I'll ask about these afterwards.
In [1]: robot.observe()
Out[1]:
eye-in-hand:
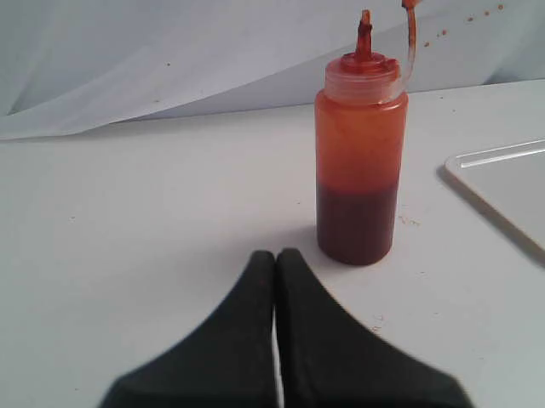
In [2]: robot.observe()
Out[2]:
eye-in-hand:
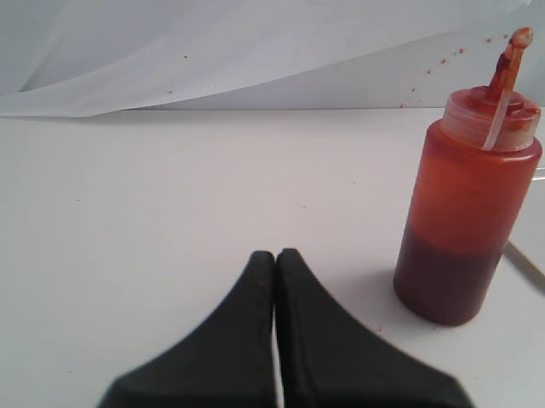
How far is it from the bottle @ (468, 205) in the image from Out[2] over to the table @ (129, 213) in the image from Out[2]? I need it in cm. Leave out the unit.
33.3
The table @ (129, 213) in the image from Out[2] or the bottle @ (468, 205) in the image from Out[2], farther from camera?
table
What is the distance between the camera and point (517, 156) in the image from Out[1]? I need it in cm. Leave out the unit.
50.3
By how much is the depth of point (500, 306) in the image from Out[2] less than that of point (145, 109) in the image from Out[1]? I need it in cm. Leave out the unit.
31.5
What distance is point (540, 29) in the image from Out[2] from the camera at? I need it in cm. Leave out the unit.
63.4
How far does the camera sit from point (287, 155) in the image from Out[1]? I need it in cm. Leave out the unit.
56.0
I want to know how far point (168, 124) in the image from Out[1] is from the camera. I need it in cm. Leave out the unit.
67.5
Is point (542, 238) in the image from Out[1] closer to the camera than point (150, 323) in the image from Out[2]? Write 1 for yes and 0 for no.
0
